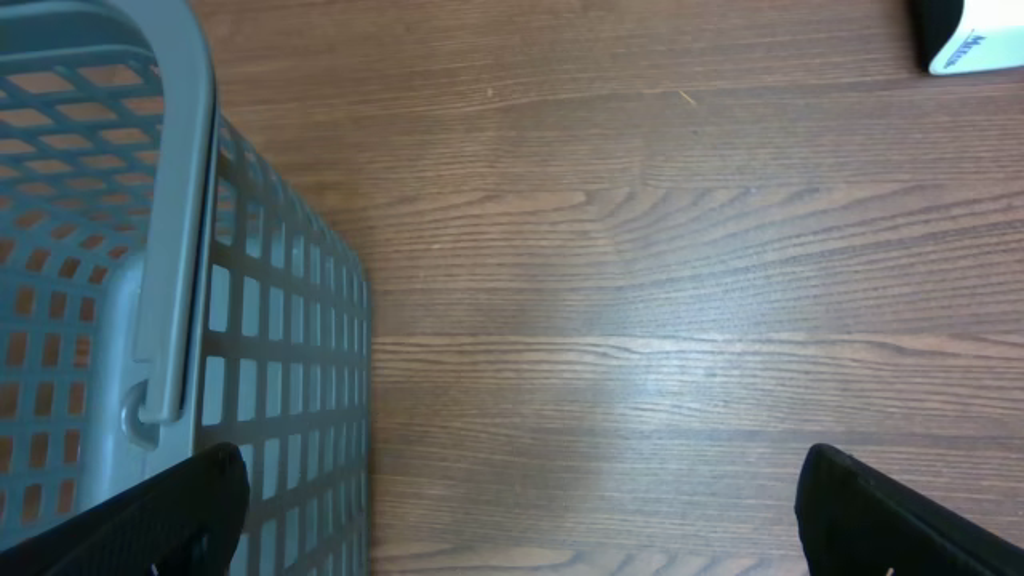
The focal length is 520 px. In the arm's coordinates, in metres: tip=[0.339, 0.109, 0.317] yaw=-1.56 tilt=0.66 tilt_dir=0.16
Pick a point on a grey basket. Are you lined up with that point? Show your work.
Grey basket: pixel (186, 298)
Where the gripper would land if lowered straight down: (558, 414)
Error right in the image: about -0.106 m
Error up in the image: about 0.041 m
Image right, in the arm's axes = (cos(yaw), sin(yaw)) = (cos(-1.56), sin(-1.56)) = (0.011, -1.000)
Image up, in the arm's axes = (-sin(yaw), cos(yaw)) = (1.000, 0.011)
Move = error right * image right + error up * image up = -0.106 * (0.011, -1.000) + 0.041 * (1.000, 0.011) = (0.040, 0.106) m
Target = tip + move = (0.339, 0.109) + (0.040, 0.106) = (0.379, 0.215) m
Distance to move = sqrt(0.040^2 + 0.106^2) = 0.113 m
Lined up (within 0.02 m)? 0.113 >= 0.02, so no
